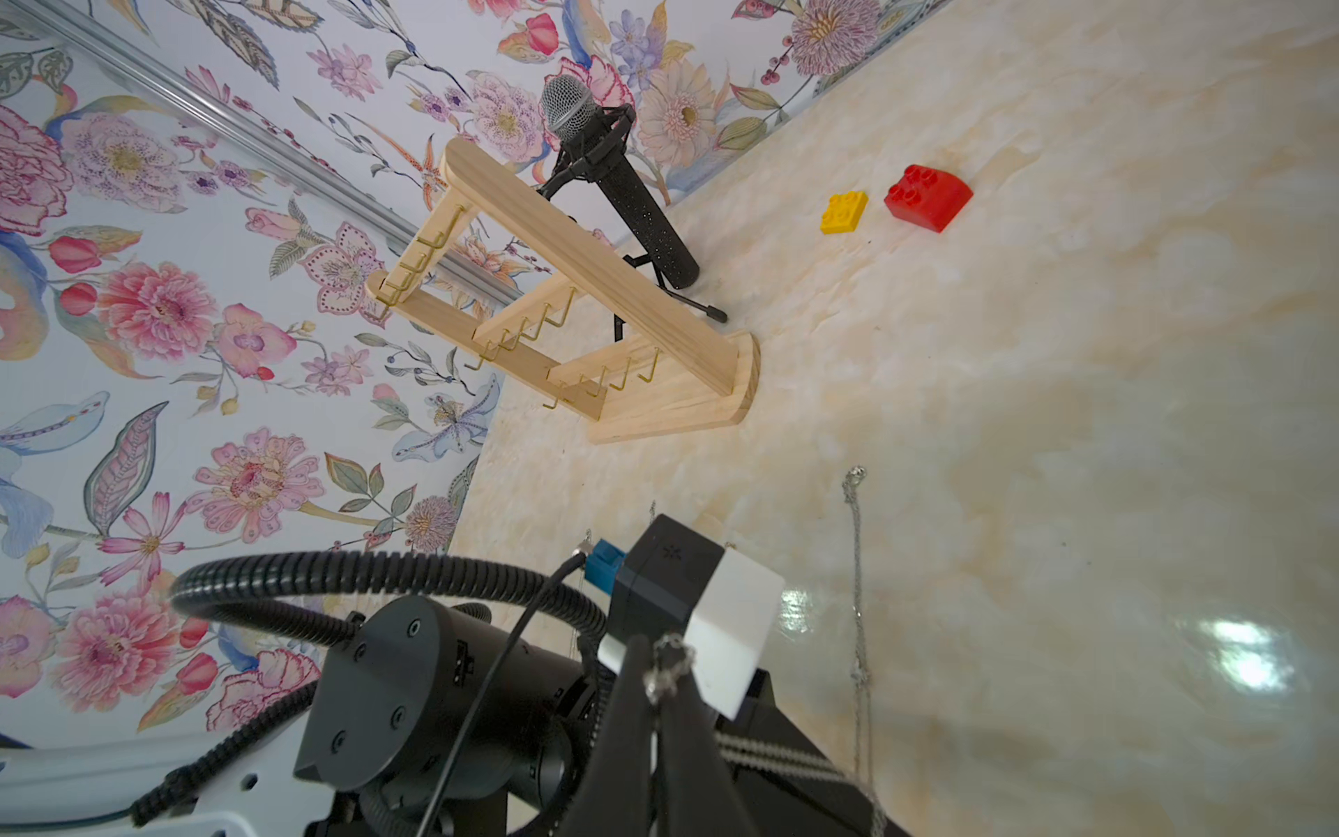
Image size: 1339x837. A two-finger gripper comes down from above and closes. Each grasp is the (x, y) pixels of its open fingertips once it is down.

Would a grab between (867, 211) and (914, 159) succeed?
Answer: No

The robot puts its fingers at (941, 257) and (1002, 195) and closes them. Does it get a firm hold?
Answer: No

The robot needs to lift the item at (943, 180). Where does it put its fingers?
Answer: [[901, 234], [954, 170]]

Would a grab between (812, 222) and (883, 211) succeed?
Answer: Yes

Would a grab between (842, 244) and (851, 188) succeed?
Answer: Yes

